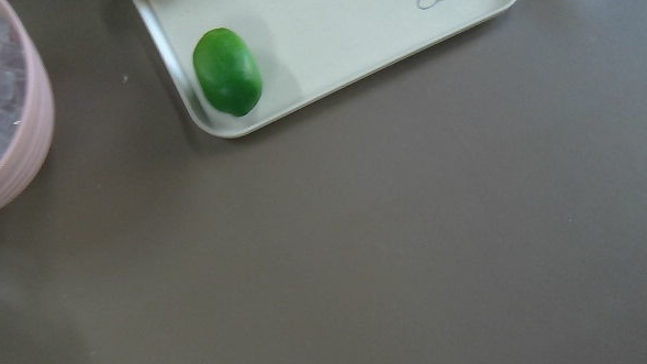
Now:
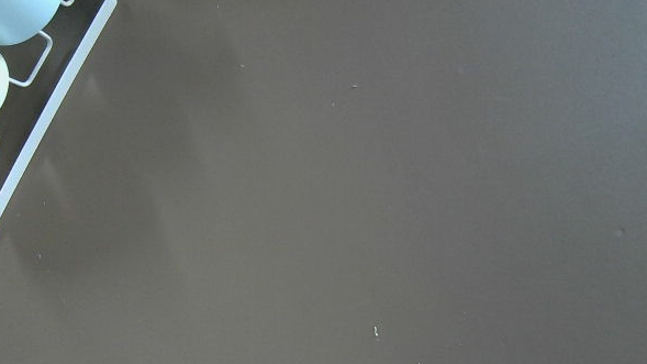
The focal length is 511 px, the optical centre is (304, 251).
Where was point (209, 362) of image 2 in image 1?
out of view
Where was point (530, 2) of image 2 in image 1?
[396, 242]
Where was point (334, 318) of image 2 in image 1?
out of view
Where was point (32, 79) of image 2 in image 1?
out of view
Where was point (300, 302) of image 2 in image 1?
out of view
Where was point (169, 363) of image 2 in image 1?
out of view
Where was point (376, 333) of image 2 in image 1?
out of view
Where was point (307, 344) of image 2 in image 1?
out of view
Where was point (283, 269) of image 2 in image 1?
out of view
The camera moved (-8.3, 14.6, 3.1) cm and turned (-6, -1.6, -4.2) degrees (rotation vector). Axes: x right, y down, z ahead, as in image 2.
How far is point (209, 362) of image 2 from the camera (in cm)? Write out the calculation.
Same point in image 1: out of view, so can't triangulate
Estimated depth ≈ 39.9 cm
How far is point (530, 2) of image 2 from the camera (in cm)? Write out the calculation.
Same point in image 1: (396, 242)
Lens distortion: small
Corrected for the turn = (396, 242) rotated by (6, 1.6, 4.2) degrees = (414, 195)
Disparity in y = 195 − 2 = 193 px
Pixels from centre = 195 − 251 = -56 px
Depth = (focal length × move down − pixels from centre × move ahead) ÷ disparity = (511 × 14.6 − (-56) × 3.1) ÷ 193 = (7460.6 − (-173.6)) ÷ 193 = 7634.2 ÷ 193 = 39.6 cm
